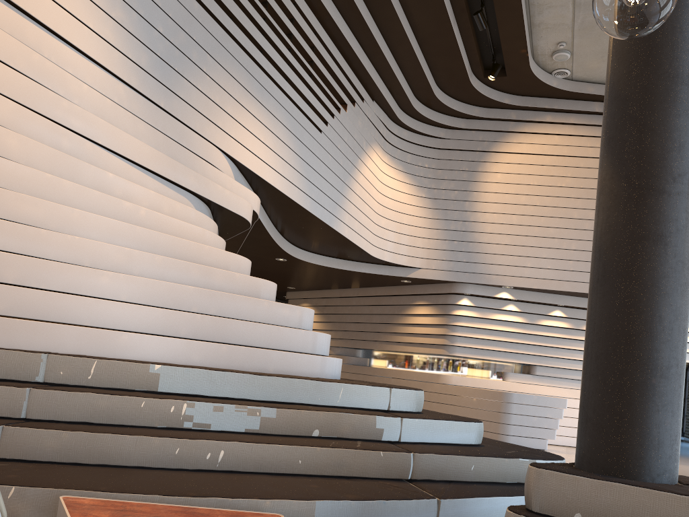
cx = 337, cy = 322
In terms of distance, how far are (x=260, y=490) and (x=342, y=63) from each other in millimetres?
6767

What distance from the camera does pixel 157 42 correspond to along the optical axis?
15.0 feet

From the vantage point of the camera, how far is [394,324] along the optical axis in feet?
38.9

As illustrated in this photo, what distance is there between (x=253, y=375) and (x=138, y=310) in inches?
32.3

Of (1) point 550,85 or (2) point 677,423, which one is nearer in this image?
(2) point 677,423

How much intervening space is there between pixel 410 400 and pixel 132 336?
6.41 ft

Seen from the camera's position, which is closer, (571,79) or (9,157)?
(9,157)

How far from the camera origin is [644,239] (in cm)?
230

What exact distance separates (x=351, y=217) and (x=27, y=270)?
231 inches

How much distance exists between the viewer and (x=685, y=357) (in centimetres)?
231

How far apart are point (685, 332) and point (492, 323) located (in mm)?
8574

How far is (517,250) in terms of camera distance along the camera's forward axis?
10195 millimetres

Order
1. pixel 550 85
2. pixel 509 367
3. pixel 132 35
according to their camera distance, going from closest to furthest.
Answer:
pixel 132 35, pixel 550 85, pixel 509 367

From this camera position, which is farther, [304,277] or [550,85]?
[304,277]

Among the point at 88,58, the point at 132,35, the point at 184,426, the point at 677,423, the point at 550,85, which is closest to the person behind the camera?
the point at 677,423

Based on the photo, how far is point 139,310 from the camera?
3.71 meters

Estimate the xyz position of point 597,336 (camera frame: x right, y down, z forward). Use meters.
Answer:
(1.04, 0.05, 2.38)

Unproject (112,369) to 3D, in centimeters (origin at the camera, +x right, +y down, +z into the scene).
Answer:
(-128, 27, 337)

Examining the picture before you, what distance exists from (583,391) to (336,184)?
6.16m

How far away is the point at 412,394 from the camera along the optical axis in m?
4.29

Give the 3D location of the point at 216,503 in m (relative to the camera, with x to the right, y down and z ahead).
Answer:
(-0.55, 0.81, 2.67)

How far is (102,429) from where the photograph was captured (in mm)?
3095

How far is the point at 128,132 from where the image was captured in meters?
4.36
